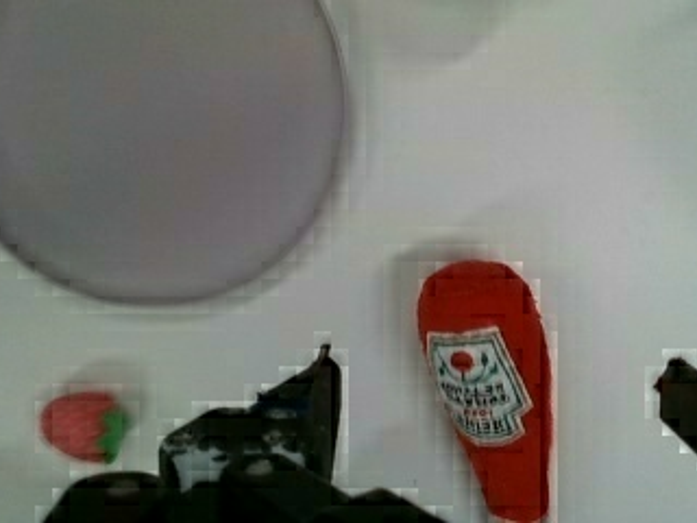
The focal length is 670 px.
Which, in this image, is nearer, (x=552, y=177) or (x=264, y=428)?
(x=264, y=428)

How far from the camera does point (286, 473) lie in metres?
0.100

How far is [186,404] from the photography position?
1.331 feet

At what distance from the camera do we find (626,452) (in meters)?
0.396

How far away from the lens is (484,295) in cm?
36.2

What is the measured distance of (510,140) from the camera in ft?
1.312

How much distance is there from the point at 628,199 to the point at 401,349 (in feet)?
0.534

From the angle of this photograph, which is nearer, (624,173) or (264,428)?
(264,428)

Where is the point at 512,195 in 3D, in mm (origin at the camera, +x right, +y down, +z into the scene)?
(99, -40, 400)

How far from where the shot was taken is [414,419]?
40.0 centimetres

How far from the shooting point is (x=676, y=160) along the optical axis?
1.306 feet

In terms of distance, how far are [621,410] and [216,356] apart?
0.244 m

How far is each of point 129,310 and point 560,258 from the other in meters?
0.259

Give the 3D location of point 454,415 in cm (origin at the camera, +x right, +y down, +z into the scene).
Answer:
(5.8, 8.5, 37.1)

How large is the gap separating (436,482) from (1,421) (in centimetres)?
26.2

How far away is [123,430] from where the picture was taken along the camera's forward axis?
1.331 ft

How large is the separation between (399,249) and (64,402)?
8.42 inches

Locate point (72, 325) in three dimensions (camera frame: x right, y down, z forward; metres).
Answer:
(-0.165, 0.039, 0.410)

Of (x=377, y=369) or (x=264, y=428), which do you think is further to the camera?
(x=377, y=369)

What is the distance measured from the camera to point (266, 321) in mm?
405

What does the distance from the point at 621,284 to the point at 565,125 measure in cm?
10.1
